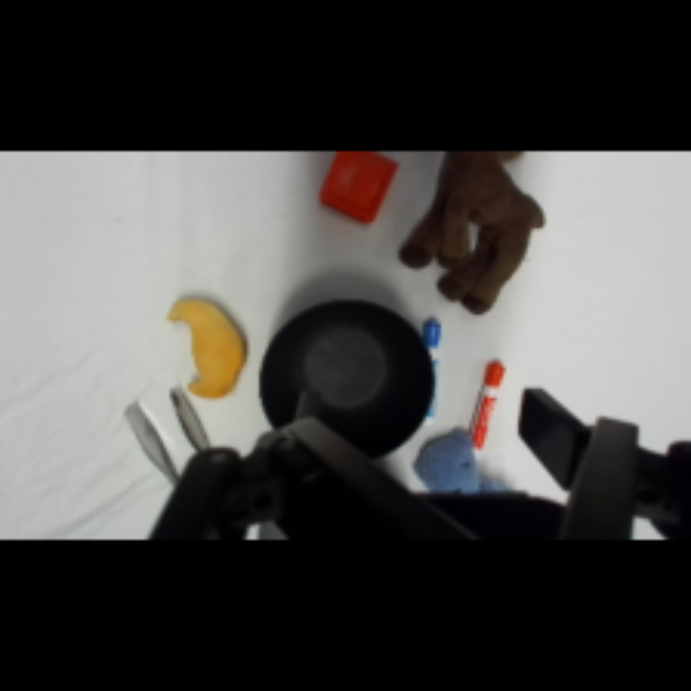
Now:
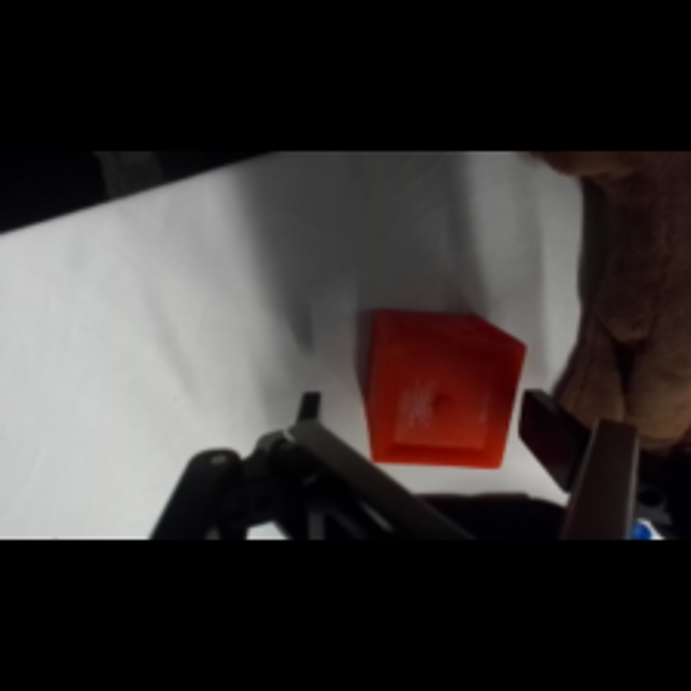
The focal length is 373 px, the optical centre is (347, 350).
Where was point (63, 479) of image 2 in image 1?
[143, 182]
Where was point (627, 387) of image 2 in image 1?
[442, 223]
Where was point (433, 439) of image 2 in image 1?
[349, 196]
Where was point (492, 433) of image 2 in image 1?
[374, 202]
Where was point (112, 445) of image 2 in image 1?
[180, 172]
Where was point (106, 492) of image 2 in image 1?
[164, 199]
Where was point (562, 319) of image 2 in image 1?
[426, 192]
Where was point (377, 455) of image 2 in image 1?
[322, 195]
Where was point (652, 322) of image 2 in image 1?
[452, 182]
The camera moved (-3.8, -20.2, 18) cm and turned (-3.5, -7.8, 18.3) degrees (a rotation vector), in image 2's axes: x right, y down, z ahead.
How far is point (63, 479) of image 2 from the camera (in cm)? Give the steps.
Match in image 1: (143, 182)
Lens distortion: small
Without the rotation = (143, 182) rotated by (3.5, 7.8, -18.3) degrees = (158, 229)
Shift in y = 229 − 479 = -250 px
Pixels from centre = 229 − 350 = -121 px
Depth = (focal length × move down − pixels from centre × move ahead) ÷ shift = (373 × (-20.2) − (-121) × 18) ÷ (-250) = (-7534.6 − (-2178)) ÷ (-250) = -5356.6 ÷ (-250) = 21.4 cm
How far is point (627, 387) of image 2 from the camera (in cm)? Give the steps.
Match in image 1: (442, 223)
Lens distortion: small
Without the rotation = (442, 223) rotated by (3.5, 7.8, -18.3) degrees = (448, 158)
Shift in y = 158 − 387 = -229 px
Pixels from centre = 158 − 350 = -192 px
Depth = (focal length × move down − pixels from centre × move ahead) ÷ shift = (373 × (-20.2) − (-192) × 18) ÷ (-229) = (-7534.6 − (-3456)) ÷ (-229) = -4078.6 ÷ (-229) = 17.8 cm
